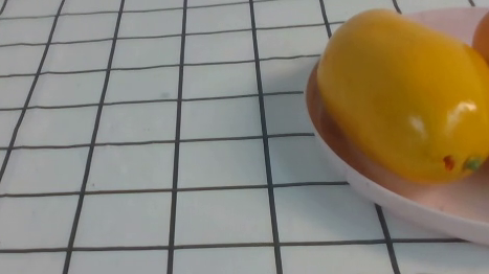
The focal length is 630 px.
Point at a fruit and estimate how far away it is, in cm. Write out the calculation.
Pixel: (405, 90)
Endpoints: (377, 162), (441, 34)
Size in the image = sqrt((441 - 377)^2 + (162 - 34)^2) = 143 px
Physical size: about 6.4 cm
Depth = focal length * physical size / size in the image = 630 * 6.4 / 143 = 28.2 cm
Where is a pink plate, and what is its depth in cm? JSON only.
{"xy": [420, 205], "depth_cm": 26.3}
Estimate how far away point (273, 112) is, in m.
0.363
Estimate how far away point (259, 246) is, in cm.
28.9
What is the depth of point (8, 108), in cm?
40.4
